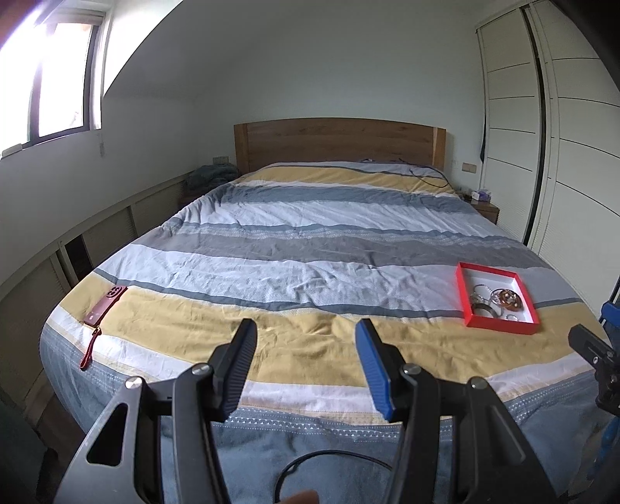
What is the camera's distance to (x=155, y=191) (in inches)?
59.93

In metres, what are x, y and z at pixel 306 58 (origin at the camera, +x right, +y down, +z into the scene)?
(-0.001, -1.738, 1.492)

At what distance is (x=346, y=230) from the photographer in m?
0.817

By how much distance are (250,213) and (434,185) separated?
1.283 meters

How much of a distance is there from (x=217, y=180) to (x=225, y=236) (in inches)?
50.94

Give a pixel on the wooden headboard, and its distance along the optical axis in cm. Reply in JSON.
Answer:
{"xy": [341, 144], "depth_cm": 179.5}

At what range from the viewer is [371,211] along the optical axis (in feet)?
3.305

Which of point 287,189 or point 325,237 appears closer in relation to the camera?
point 325,237

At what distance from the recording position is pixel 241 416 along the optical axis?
0.257 m

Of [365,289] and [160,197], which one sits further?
[160,197]

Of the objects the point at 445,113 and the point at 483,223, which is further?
the point at 445,113

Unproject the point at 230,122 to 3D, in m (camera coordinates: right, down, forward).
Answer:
(-0.692, -1.259, 1.826)

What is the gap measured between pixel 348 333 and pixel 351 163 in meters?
1.514

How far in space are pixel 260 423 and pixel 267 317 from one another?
0.761ft

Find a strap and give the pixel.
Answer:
(91, 345)

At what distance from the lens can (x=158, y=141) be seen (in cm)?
141.7

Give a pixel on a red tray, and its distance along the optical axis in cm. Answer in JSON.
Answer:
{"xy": [503, 327], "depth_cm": 36.4}

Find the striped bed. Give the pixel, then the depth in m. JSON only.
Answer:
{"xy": [310, 240], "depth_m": 0.755}

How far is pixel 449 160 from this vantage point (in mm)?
1769

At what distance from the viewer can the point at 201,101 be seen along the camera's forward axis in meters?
1.727

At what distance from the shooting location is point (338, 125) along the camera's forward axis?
173.3 cm
